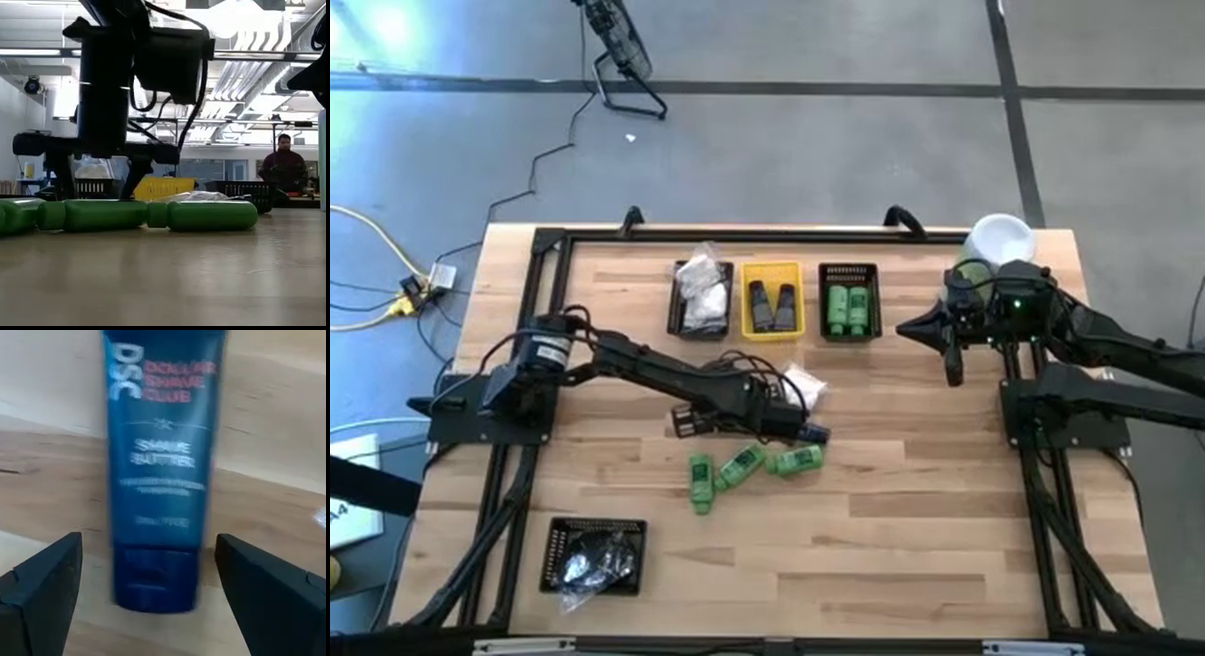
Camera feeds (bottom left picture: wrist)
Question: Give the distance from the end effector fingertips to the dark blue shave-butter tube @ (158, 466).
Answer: 3.4 cm

